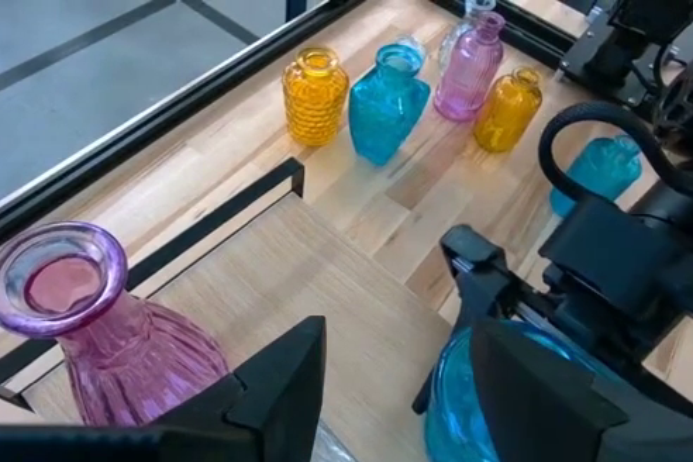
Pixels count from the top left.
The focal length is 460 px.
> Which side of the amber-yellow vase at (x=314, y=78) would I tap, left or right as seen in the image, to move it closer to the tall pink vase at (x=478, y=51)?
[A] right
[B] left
B
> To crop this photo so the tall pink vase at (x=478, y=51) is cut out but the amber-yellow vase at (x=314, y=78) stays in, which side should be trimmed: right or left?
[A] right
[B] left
A
